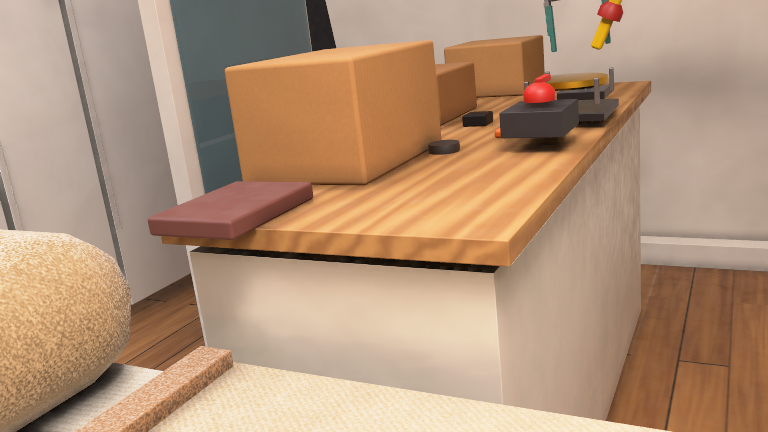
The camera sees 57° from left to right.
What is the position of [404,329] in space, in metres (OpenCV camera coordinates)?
(0.029, 0.163, 1.006)

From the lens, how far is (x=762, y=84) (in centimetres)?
244.9

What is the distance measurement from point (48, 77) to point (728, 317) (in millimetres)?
2360

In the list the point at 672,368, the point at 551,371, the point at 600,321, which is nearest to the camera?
the point at 551,371

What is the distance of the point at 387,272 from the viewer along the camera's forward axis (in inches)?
38.98

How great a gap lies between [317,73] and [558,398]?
2.370 ft

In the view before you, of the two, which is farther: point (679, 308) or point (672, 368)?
point (679, 308)

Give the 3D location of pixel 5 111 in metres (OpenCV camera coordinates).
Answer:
(-1.201, -0.332, 2.229)

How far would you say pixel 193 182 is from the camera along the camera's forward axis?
1.681m

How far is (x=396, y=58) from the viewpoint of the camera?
1306mm

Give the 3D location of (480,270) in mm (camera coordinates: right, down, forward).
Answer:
(128, 72, 931)

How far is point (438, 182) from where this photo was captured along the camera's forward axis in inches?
46.86

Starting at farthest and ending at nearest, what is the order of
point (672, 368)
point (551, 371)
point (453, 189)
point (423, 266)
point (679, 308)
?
1. point (679, 308)
2. point (672, 368)
3. point (551, 371)
4. point (453, 189)
5. point (423, 266)

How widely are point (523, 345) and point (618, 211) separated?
2.969 ft

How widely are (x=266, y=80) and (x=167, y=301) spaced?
1874mm

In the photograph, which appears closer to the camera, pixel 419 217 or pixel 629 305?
pixel 419 217

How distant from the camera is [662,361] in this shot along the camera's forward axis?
6.600 feet

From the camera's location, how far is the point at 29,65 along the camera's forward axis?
229.9 centimetres

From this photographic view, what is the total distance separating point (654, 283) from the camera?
2.538 m

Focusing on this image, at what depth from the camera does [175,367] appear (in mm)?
1018

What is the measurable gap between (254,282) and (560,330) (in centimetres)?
56.0

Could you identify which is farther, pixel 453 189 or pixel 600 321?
pixel 600 321

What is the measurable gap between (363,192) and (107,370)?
1.736 ft
